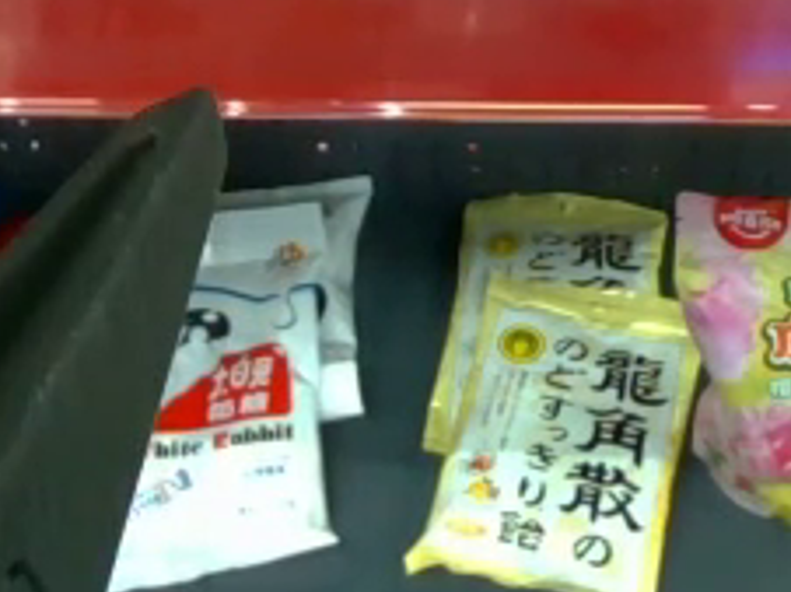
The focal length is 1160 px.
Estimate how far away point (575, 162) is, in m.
0.779
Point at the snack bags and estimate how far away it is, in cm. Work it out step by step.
Pixel: (575, 415)
Edge pixels: (530, 586), (592, 291)
Size in pixels = √((592 - 530)² + (586 - 291)²) = 301 px
Real size ≈ 18.2 cm
Depth = focal length · real size / size in pixels = 1160 · 18.2 / 301 = 70.1 cm
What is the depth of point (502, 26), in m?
0.289
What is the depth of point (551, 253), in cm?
74.5
